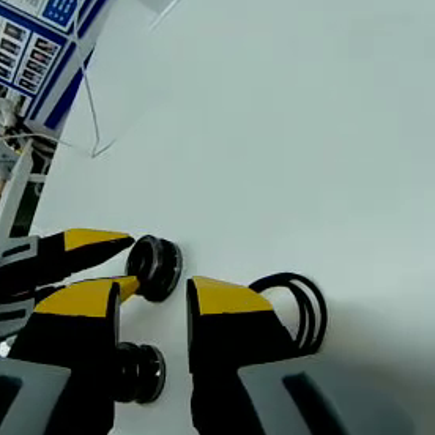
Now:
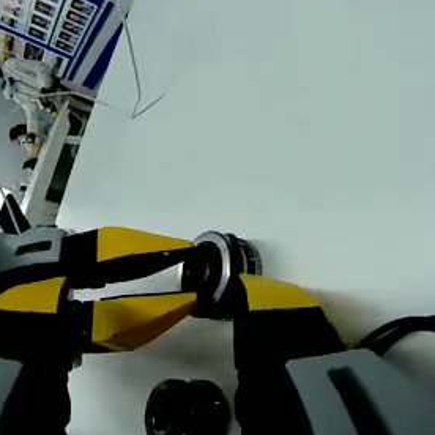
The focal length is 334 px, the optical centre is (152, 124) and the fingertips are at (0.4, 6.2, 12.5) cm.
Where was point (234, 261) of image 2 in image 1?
[163, 255]
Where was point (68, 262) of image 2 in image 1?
[44, 255]
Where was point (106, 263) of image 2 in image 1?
[71, 252]
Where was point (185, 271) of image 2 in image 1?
[129, 262]
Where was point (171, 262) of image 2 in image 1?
[117, 250]
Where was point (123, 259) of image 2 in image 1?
[83, 247]
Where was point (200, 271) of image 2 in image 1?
[139, 262]
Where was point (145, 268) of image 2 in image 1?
[100, 257]
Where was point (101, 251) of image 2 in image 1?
[67, 245]
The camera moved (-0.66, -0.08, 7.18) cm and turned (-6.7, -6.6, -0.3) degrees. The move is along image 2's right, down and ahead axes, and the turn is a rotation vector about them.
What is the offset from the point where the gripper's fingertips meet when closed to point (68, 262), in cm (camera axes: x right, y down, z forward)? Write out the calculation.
Same point in image 1: (44, 255)
Lens distortion: too large to triangulate
Depth by eye ≈ 15.4 cm
Right of the camera ≈ -4.2 cm
Down from the camera ≈ 7.0 cm
From the fingertips = (right, down, depth) − fingertips = (-4.2, 7.0, 15.4) − (0.4, 6.2, 12.5) = (-4.6, 0.8, 2.9) cm
Between the fingers? no
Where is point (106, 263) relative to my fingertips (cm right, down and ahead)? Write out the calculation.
Same point in image 1: (71, 252)
Lens distortion: too large to triangulate
Depth by eye ≈ 14.7 cm
Right of the camera ≈ -2.2 cm
Down from the camera ≈ 6.6 cm
From the fingertips = (right, down, depth) − fingertips = (-2.2, 6.6, 14.7) − (0.4, 6.2, 12.5) = (-2.6, 0.4, 2.2) cm
Between the fingers? no
